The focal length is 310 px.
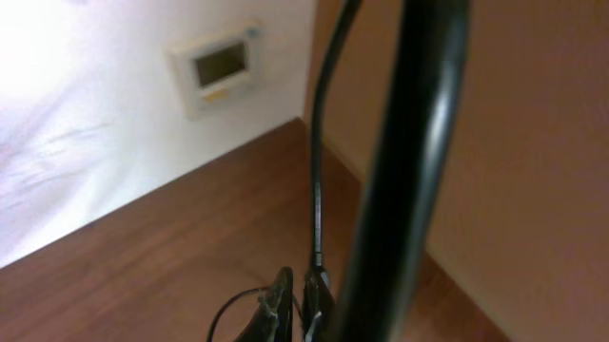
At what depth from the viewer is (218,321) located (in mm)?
455

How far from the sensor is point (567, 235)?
344 millimetres

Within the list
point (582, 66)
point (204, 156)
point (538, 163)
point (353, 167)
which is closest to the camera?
point (582, 66)

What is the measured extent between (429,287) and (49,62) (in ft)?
1.955

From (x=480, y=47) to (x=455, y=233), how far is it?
0.936 feet

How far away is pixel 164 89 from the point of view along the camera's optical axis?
0.415m

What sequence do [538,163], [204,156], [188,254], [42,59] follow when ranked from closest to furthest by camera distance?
[42,59] → [538,163] → [188,254] → [204,156]

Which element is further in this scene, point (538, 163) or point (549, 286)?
point (549, 286)

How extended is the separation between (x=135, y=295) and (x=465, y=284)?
52.9 cm

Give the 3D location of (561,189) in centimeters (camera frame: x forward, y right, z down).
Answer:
(32.5, 27.6, 2.0)

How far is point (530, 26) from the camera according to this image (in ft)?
0.916

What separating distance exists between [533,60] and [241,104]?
0.406 meters

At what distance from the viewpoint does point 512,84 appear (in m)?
0.314

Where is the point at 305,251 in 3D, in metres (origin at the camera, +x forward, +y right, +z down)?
(0.527, 0.007, 0.138)

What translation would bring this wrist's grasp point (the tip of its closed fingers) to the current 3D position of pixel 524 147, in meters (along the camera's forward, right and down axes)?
(0.241, 0.244, -0.060)

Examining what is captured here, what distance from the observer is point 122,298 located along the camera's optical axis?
457 mm

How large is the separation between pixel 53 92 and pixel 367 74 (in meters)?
0.401

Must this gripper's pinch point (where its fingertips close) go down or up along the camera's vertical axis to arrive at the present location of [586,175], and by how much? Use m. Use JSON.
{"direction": "up", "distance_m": 0.030}

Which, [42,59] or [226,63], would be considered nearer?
[42,59]

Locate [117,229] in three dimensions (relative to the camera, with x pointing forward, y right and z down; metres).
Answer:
(0.512, -0.307, 0.098)

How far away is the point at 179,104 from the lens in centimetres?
45.0

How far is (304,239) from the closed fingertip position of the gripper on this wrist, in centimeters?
45.2

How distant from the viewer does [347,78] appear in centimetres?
51.6

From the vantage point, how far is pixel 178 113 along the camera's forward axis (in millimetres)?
463

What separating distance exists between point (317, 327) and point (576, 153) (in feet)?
1.177

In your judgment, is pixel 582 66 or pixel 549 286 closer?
pixel 582 66

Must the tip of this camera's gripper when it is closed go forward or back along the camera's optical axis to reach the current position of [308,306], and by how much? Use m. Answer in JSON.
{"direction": "back", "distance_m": 0.026}
